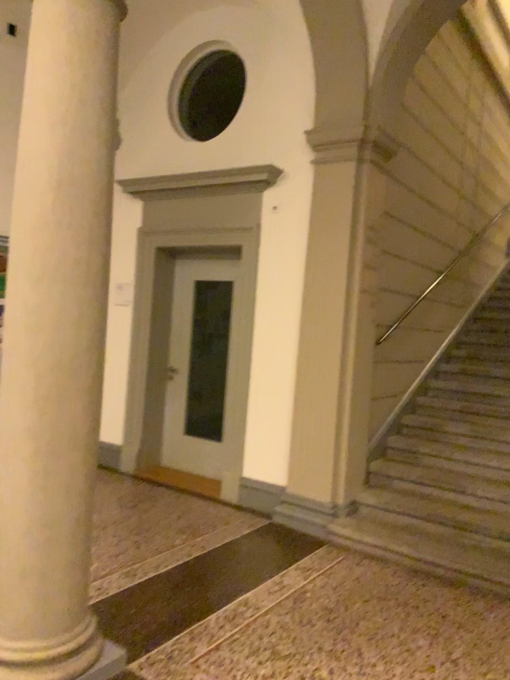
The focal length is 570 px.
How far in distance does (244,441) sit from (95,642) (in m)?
2.50

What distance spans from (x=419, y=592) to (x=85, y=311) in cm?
248

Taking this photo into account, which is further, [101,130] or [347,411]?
[347,411]

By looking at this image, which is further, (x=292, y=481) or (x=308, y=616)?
(x=292, y=481)

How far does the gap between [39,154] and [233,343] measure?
2.92m

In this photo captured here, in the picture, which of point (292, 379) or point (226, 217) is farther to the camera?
point (226, 217)

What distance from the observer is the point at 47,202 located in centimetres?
215

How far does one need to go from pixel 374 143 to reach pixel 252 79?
1.28m

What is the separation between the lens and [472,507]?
3.94 metres

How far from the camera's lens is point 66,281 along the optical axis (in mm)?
2172

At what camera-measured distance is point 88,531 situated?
7.44ft

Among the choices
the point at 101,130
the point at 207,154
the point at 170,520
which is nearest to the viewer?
the point at 101,130

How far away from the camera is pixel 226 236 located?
4902mm

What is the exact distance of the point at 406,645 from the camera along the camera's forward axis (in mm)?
2684

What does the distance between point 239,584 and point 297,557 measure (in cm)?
56

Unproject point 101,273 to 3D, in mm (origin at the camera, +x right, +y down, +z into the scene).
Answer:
(-598, -230, 2209)

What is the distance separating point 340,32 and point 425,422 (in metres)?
3.20

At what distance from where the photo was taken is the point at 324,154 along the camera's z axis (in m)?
4.21

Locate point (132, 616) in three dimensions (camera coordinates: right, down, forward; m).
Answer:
(-0.59, 1.37, 2.74)

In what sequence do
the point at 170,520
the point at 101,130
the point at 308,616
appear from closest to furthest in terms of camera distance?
1. the point at 101,130
2. the point at 308,616
3. the point at 170,520

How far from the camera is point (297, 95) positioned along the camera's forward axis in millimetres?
4504

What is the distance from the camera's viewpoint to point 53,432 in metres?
2.18

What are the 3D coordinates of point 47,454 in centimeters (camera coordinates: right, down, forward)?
(-79, 47, 217)
